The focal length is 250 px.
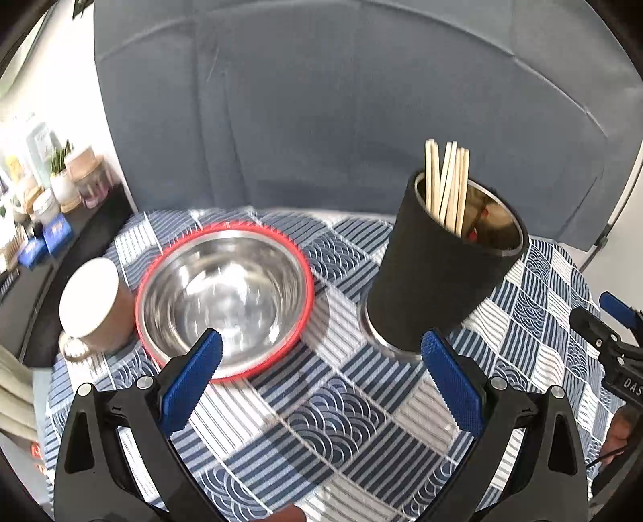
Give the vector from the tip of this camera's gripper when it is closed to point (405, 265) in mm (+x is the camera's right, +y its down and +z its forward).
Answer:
(63, -32, 45)

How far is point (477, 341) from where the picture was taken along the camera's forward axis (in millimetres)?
250

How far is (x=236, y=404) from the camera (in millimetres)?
195

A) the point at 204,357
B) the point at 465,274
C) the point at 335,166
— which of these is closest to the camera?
the point at 204,357

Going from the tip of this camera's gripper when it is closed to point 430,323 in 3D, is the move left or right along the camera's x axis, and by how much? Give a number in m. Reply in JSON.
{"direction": "right", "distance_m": 0.093}

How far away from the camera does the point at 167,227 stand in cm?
34.3

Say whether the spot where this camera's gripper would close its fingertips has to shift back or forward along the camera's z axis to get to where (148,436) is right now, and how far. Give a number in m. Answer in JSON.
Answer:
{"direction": "back", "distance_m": 0.090}

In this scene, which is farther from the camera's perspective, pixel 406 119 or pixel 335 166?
pixel 335 166

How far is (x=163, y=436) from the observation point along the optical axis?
0.142 feet

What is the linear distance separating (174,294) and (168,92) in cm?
26.3

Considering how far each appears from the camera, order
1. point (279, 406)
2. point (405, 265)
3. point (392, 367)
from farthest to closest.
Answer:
point (392, 367) > point (279, 406) > point (405, 265)

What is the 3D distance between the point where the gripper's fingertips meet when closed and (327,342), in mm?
126

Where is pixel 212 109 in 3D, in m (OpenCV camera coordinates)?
(-0.139, -0.195, 0.251)

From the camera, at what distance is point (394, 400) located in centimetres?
20.7

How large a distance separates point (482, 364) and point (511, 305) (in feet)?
0.420

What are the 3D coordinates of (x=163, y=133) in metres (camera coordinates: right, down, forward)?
(-0.226, -0.185, 0.267)

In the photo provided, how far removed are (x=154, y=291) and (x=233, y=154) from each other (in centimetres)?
20.7

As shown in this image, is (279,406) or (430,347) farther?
(279,406)

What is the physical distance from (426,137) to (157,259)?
361 millimetres

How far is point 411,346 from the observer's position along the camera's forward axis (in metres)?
0.225

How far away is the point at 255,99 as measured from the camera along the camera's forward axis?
0.246m

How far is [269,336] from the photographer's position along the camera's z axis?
223 millimetres

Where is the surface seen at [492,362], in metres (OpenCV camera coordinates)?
(0.211, 0.124, 0.231)

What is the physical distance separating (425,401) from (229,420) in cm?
19.2

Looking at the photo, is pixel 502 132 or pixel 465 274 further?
pixel 502 132

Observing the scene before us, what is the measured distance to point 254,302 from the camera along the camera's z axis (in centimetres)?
25.2

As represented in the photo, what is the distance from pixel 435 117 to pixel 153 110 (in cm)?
38.2
